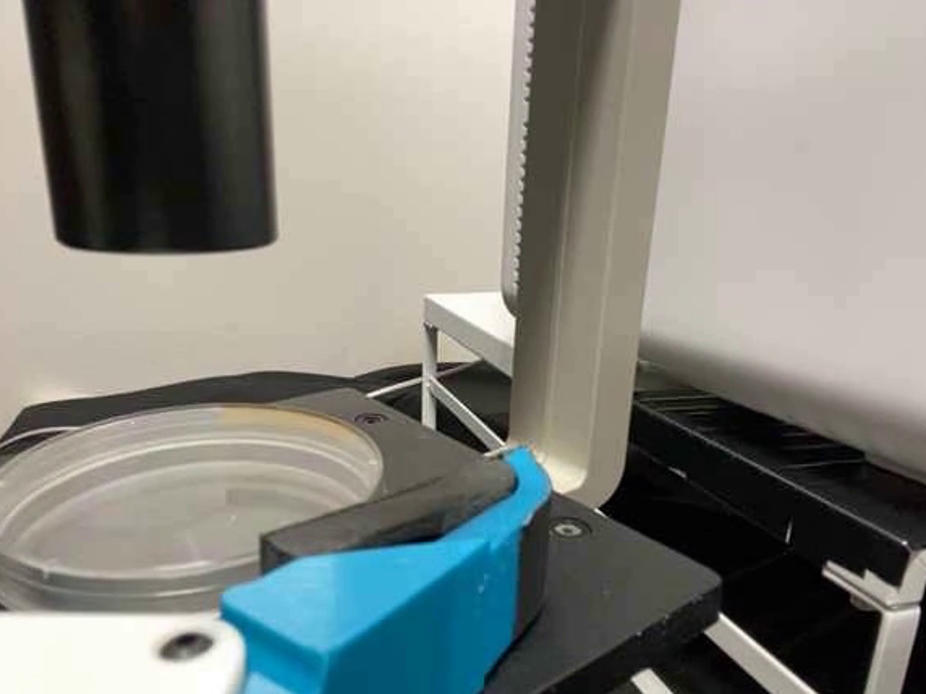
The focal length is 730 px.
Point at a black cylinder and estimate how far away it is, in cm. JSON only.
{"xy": [152, 102], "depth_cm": 13.3}
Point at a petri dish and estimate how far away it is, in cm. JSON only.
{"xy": [143, 512], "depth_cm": 16.8}
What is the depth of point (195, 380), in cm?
84.4
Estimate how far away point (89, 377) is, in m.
0.801
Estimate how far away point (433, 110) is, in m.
0.844
